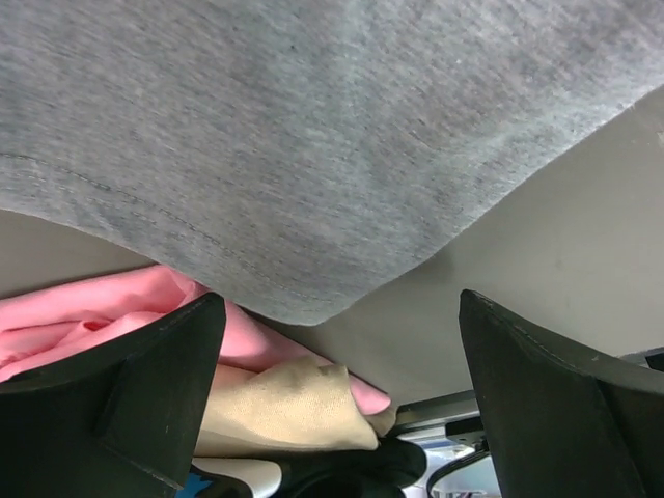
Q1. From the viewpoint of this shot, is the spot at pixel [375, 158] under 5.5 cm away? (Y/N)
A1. N

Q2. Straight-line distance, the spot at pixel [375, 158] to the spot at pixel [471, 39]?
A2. 3.8 cm

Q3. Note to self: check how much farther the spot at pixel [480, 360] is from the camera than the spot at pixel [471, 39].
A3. 4.0 cm

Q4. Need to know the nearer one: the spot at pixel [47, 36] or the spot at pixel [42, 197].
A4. the spot at pixel [47, 36]

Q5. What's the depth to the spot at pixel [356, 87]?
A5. 9.6 cm

